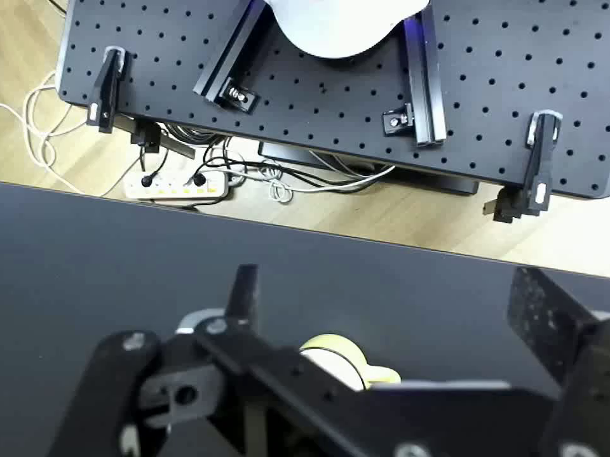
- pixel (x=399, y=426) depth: 75 millimetres
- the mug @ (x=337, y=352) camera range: 460 millimetres
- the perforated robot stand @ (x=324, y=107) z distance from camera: 547 millimetres
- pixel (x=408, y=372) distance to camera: 528 millimetres
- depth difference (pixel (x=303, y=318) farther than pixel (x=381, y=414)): 475 millimetres
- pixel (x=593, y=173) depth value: 488 millimetres
